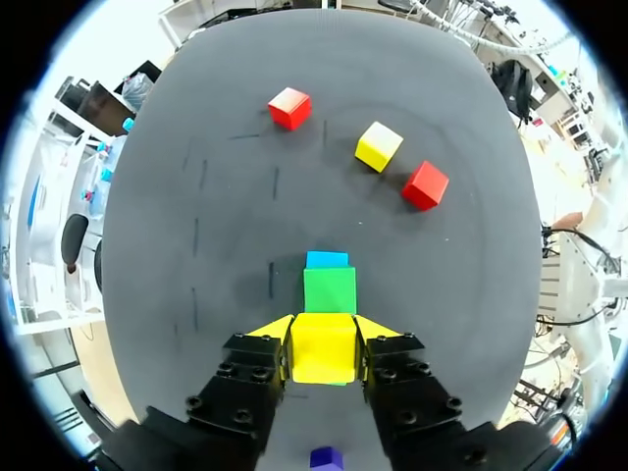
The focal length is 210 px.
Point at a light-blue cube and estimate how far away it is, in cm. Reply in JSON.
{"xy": [327, 259], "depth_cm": 15.1}
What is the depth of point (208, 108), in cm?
20.0
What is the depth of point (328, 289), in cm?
11.9
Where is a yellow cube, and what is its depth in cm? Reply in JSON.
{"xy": [322, 345], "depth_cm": 8.7}
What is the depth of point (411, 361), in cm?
6.2
